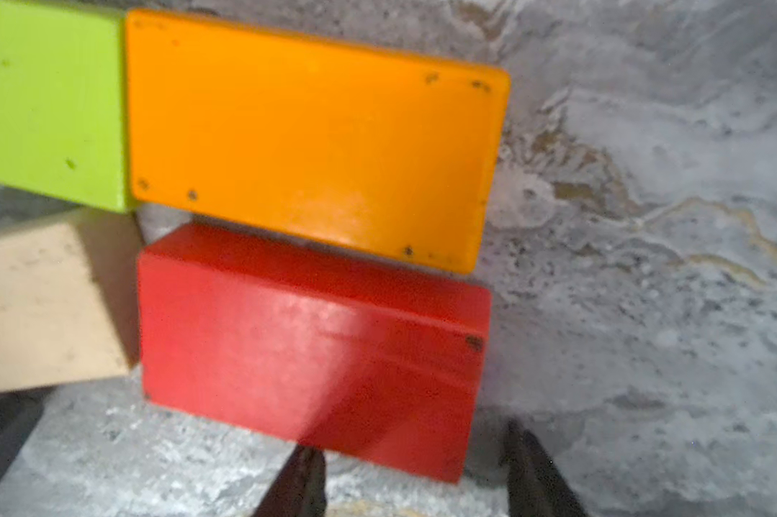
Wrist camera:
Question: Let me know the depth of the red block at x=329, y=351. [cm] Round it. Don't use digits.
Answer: eight centimetres

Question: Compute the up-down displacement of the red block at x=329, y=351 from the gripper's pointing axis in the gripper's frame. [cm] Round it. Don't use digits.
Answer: three centimetres up

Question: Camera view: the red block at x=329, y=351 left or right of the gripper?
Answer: left

